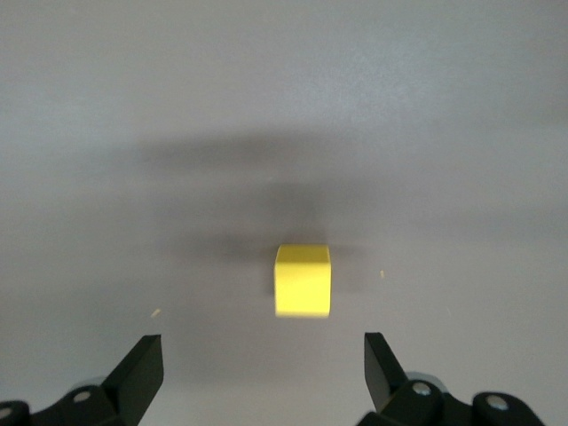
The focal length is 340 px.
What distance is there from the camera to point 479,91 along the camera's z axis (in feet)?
0.94

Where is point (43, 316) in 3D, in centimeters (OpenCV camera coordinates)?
(-27.6, 11.6, 38.8)

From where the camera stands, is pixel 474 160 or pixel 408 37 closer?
pixel 408 37

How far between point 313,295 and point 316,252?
4.2 cm

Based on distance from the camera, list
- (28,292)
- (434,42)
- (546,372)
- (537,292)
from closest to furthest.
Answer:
(434,42) → (537,292) → (546,372) → (28,292)

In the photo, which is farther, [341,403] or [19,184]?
[341,403]

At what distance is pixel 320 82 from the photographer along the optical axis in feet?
0.97

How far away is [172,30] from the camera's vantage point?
0.965ft

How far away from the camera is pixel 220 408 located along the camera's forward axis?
1.320ft

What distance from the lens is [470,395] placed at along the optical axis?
369 mm

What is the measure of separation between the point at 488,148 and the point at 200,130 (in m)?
0.26

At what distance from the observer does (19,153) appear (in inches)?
13.24

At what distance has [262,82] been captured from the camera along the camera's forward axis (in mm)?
300

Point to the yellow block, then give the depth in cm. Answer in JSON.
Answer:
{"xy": [302, 280], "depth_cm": 29.8}

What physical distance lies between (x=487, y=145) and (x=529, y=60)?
0.237 feet

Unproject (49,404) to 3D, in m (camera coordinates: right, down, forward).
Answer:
(-0.293, 0.235, 0.421)

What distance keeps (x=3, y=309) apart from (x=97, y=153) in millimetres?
227

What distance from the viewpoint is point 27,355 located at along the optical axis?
1.328ft
